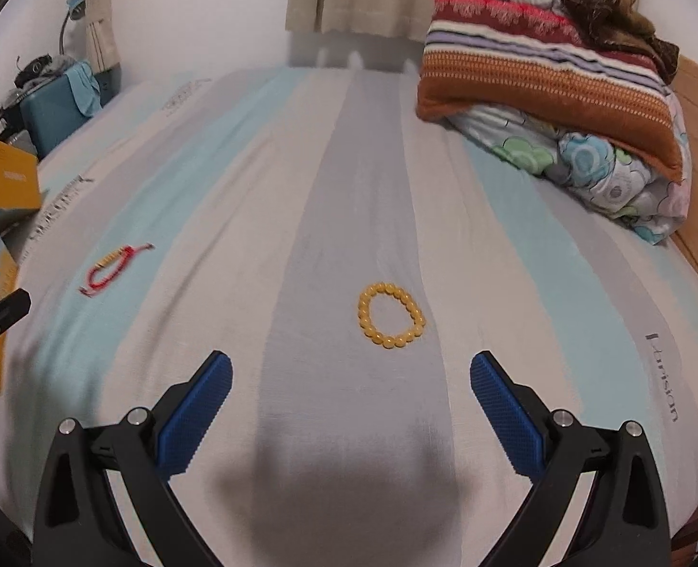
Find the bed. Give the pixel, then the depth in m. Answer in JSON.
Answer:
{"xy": [346, 177], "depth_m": 0.429}

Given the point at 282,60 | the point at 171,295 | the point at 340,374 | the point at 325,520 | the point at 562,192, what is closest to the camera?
the point at 325,520

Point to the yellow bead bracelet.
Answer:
(391, 315)

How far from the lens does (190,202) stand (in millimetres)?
358

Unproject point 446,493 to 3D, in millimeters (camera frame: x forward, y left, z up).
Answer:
(168, -71, -156)

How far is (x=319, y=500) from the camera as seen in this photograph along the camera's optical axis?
0.16 metres

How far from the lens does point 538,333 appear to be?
10.39 inches

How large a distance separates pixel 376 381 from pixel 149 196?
41.3 centimetres

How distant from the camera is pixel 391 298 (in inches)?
11.11

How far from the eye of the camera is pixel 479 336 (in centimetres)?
25.9

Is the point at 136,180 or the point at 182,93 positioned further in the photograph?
the point at 182,93

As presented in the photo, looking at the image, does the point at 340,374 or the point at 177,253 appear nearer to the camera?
the point at 340,374

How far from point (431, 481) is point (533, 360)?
155mm

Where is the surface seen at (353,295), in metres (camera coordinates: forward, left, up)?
(0.281, -0.004, -0.012)

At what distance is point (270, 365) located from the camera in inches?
8.89

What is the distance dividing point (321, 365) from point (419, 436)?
0.10 meters

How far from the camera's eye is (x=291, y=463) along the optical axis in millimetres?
179

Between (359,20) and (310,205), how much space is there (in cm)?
76.9

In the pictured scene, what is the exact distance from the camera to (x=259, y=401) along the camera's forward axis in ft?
0.68
